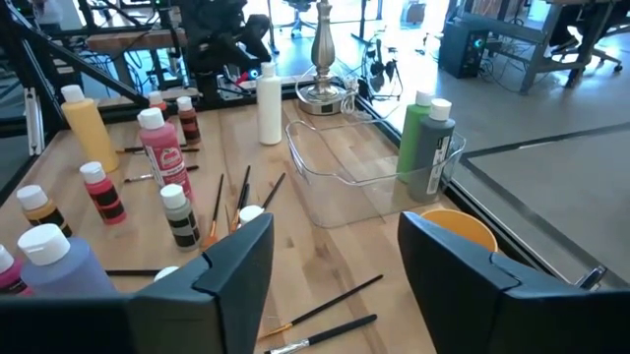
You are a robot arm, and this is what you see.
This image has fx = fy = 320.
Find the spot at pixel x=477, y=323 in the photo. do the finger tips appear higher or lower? higher
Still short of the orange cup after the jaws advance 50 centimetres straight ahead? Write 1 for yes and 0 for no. 0
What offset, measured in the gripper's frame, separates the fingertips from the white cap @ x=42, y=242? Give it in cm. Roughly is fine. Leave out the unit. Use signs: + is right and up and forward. -22, -8, +12
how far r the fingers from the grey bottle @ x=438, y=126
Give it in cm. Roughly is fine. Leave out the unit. 39
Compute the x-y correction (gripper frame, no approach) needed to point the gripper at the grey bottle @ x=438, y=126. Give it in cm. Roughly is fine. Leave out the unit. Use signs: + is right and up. +16, -4
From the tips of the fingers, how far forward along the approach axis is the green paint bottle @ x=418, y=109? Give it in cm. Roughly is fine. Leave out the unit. 40
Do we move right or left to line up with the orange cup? right
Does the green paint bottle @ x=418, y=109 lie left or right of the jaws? right
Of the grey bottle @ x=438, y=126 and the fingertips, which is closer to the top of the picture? the grey bottle @ x=438, y=126
